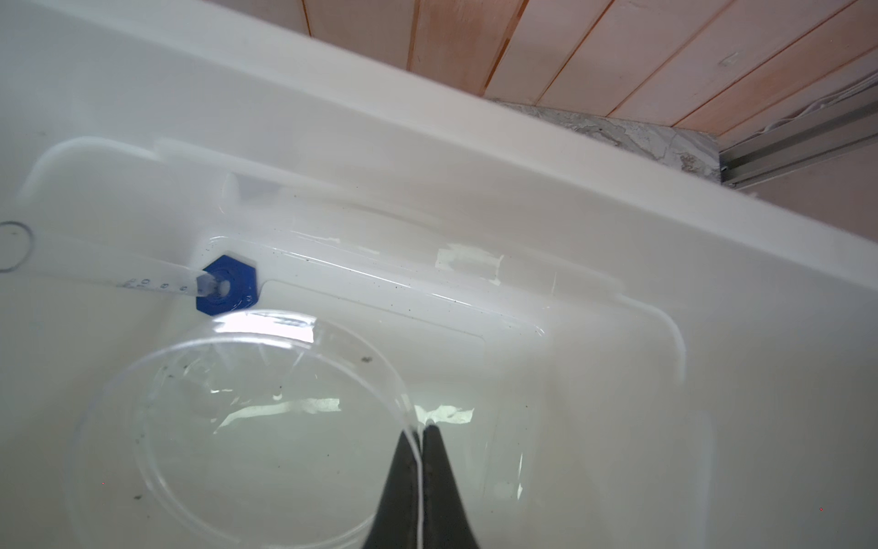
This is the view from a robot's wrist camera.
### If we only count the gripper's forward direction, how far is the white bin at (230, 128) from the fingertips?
4.4 centimetres.

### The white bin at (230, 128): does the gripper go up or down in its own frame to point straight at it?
Up.

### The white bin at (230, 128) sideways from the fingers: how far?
5.8 centimetres left.

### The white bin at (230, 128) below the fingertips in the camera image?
No.

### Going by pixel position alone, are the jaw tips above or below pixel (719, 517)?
Above.

